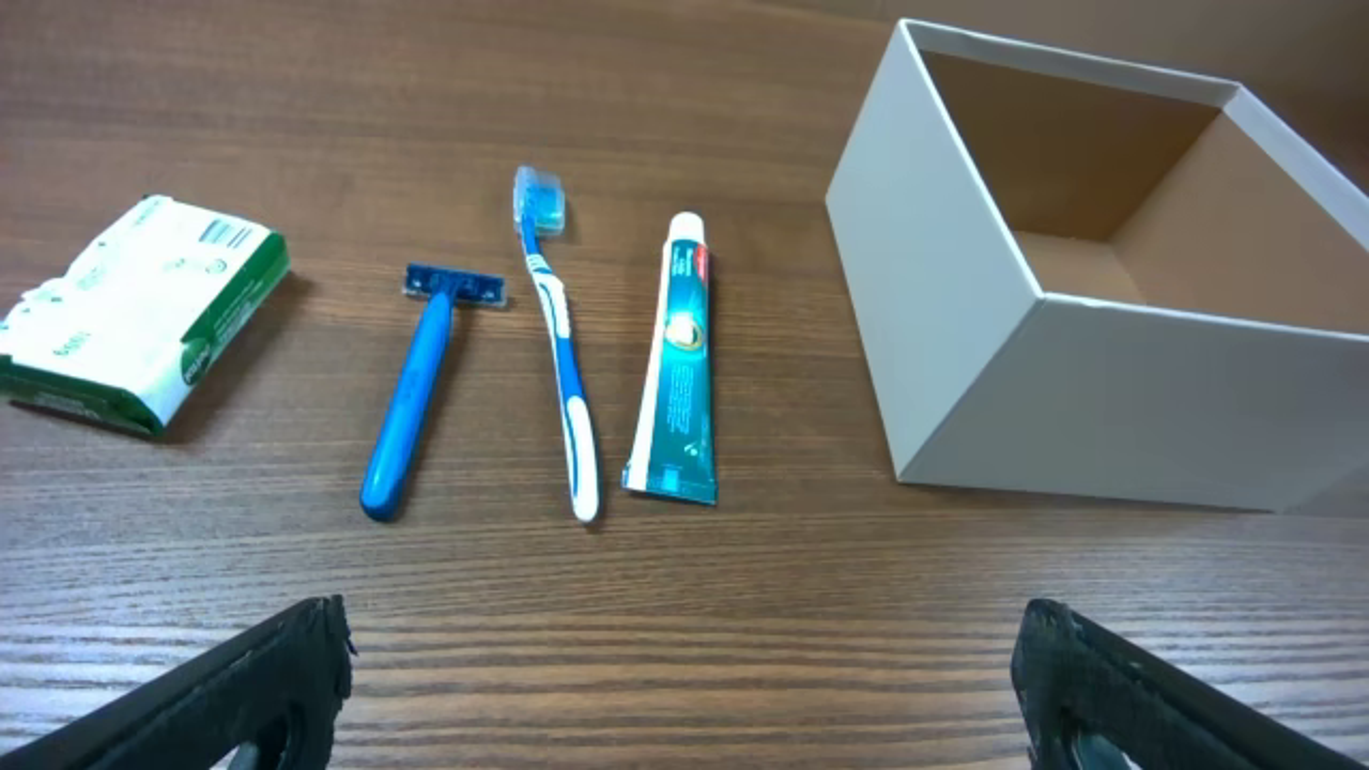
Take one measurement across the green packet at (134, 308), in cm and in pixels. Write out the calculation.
True span ≈ 8.7 cm
Edge pixels: (55, 410), (210, 211)
Span in pixels = √((210 - 55)² + (410 - 211)²) = 252 px
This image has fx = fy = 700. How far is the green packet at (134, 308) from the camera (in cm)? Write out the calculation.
Depth = focal length · true span / span in pixels = 700 · 8.7 / 252 = 24.2 cm
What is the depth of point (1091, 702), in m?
0.08
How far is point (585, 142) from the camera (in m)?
0.39
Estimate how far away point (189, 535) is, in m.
0.21
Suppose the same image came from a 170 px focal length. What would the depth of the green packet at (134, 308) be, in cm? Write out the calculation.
Depth = focal length · true span / span in pixels = 170 · 8.7 / 252 = 5.9 cm
